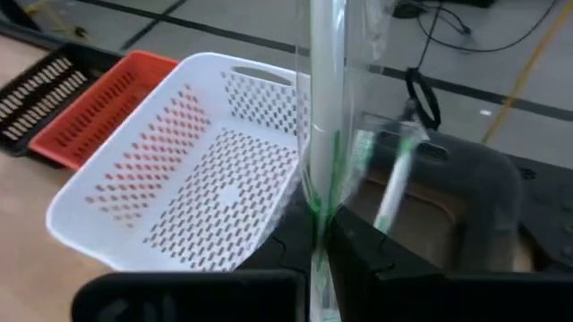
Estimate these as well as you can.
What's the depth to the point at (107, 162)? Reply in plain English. From the viewpoint of this photo, the point at (107, 162) is 22.9 centimetres away.
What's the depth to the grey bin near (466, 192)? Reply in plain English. From the viewpoint of this photo, the grey bin near (466, 192) is 24.2 centimetres away.
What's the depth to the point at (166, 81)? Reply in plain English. From the viewpoint of this photo, the point at (166, 81) is 26.1 centimetres away.
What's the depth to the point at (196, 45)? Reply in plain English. From the viewpoint of this photo, the point at (196, 45) is 188.6 centimetres away.
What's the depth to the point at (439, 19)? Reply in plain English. From the viewpoint of this photo, the point at (439, 19) is 178.8 centimetres away.
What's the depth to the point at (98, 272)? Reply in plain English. From the viewpoint of this photo, the point at (98, 272) is 26.0 centimetres away.
